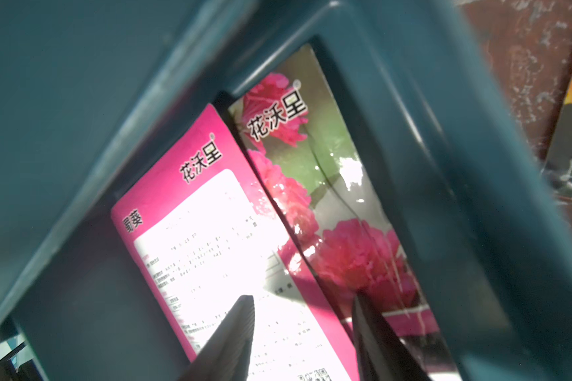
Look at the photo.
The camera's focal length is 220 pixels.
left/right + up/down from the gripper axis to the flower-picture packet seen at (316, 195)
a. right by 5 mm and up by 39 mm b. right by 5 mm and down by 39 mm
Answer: a.
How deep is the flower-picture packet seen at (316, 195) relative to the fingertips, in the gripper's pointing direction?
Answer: 20 mm
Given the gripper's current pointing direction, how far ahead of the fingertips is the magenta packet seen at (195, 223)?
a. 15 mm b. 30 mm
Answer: b.
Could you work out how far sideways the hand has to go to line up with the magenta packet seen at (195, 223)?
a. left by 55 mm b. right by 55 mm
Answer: a.
